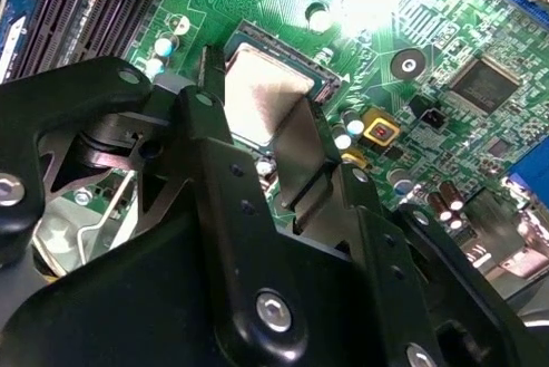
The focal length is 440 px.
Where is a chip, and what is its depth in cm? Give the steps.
Pixel: (483, 84)
Edges: (469, 105), (499, 67)
Span in pixels = √((499 - 469)² + (105 - 67)²) = 48 px
True span ≈ 1.7 cm
Distance from the camera = focal length · true span / span in pixels = 440 · 1.7 / 48 = 15.6 cm
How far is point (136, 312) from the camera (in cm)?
6.1
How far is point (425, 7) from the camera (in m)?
0.146
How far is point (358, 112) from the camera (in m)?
0.167
